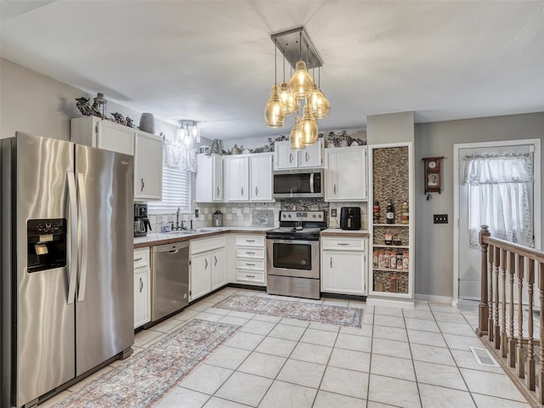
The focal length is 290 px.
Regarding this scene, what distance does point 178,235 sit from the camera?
11.4 ft

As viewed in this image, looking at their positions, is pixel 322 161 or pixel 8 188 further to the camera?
pixel 322 161

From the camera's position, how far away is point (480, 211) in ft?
12.6

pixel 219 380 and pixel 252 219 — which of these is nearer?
pixel 219 380

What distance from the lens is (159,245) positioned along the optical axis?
304 centimetres

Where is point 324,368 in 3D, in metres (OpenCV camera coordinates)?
(0.40, 1.27, 2.26)

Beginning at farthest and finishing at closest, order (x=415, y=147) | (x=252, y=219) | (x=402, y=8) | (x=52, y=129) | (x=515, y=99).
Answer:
(x=252, y=219)
(x=415, y=147)
(x=515, y=99)
(x=52, y=129)
(x=402, y=8)

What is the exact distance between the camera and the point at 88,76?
2.64m

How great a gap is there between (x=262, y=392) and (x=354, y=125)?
3.67 meters

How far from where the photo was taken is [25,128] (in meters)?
2.49

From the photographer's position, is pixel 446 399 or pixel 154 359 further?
pixel 154 359

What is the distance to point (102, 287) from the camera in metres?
2.21

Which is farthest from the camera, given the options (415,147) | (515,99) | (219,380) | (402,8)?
(415,147)

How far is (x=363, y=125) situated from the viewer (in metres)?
4.39

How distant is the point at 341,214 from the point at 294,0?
303 cm

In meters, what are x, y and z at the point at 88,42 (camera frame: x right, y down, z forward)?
(-1.32, -1.17, 2.10)

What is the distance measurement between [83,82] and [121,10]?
1.34 metres

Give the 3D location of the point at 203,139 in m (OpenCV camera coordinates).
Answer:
(-1.17, -1.10, 5.00)

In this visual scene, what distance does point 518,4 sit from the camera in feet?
5.61

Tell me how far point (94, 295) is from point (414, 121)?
13.7 feet

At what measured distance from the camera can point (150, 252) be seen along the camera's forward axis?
2.96 m

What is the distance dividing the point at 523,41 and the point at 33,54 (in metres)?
3.67

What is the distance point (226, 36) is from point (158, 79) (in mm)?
1011
